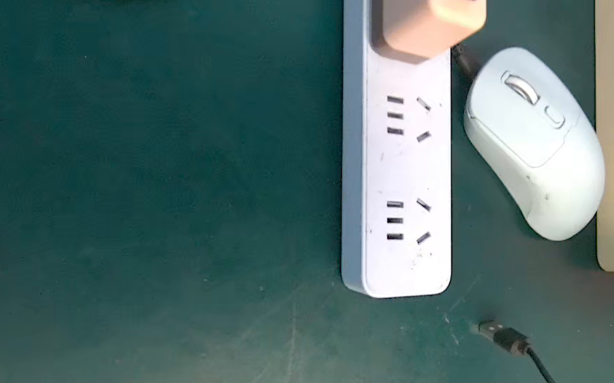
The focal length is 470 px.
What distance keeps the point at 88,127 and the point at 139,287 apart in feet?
0.183

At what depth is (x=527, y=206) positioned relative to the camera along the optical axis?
23.2cm

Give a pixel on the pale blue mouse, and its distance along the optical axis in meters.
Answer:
(536, 150), 0.215 meters

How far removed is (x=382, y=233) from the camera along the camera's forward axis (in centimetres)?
19.1

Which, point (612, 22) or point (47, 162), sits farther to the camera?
point (612, 22)

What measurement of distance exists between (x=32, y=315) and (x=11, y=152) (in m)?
0.051

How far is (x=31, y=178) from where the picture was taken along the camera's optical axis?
18.5cm

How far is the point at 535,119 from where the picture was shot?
214 millimetres

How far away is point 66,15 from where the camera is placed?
0.630 feet

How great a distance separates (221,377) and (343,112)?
11.2 cm

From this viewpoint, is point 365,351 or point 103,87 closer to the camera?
point 103,87

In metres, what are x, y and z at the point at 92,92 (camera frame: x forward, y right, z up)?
(0.192, -0.071, 0.032)

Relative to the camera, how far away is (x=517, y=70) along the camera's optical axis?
0.221 m

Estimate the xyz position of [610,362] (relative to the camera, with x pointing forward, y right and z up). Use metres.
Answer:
(0.258, 0.189, -0.101)

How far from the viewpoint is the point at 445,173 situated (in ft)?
0.659

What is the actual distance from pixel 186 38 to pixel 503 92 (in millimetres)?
141

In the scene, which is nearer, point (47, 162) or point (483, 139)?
point (47, 162)

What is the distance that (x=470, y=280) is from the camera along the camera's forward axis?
232 mm
